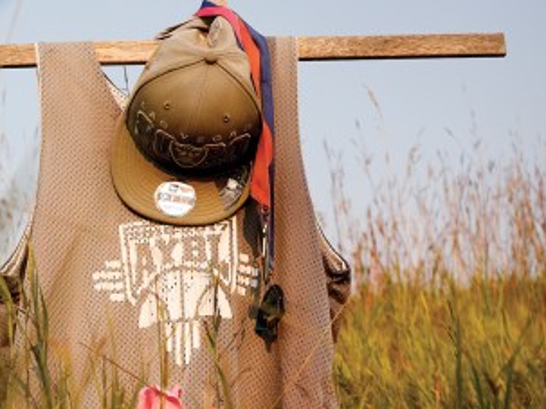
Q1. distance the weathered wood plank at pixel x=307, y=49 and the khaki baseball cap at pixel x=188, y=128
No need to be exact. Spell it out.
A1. twenty-six centimetres

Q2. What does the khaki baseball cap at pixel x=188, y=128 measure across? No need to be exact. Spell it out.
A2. nineteen centimetres

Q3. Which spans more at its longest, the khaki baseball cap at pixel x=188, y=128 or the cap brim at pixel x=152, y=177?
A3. the khaki baseball cap

